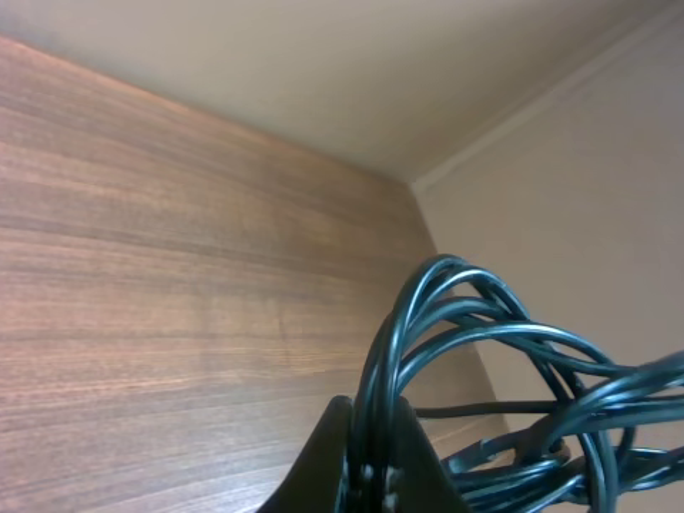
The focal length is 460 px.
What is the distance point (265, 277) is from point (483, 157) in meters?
0.582

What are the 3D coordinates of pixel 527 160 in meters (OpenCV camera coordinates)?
(0.369, -0.191, 0.892)

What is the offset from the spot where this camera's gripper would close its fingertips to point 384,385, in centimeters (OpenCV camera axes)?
(0.3, -1.0, -1.0)

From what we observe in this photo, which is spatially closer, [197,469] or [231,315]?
[197,469]

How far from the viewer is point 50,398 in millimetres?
372

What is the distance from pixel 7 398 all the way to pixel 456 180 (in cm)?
85.6

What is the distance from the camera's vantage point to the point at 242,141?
2.299ft

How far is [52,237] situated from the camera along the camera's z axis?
1.424 ft

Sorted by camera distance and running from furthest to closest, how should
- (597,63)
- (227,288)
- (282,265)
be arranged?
(597,63) → (282,265) → (227,288)

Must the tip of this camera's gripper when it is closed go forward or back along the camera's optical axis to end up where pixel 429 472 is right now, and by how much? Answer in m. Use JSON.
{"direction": "back", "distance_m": 0.032}

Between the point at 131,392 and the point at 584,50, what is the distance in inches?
34.73

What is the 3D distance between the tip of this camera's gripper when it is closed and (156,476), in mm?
374

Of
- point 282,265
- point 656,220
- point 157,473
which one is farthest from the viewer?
point 656,220

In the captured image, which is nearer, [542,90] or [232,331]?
[232,331]

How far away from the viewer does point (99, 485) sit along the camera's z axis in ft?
1.202

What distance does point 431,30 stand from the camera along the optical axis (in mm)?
668

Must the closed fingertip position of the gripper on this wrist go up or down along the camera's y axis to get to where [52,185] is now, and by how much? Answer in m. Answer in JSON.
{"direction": "up", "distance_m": 0.102}

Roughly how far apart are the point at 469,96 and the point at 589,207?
29.7cm

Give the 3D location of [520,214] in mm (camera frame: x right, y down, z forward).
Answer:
(354, -83, 891)

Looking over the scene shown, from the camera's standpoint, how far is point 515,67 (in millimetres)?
794

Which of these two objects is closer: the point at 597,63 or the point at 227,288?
the point at 227,288

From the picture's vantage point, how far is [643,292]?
73.4 centimetres

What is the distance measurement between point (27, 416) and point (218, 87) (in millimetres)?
471

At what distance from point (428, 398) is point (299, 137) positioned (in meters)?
0.479

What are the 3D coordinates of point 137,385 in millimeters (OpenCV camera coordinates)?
(-182, 115, 423)

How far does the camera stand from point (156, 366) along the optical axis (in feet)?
1.452

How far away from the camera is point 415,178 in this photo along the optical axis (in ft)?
3.394
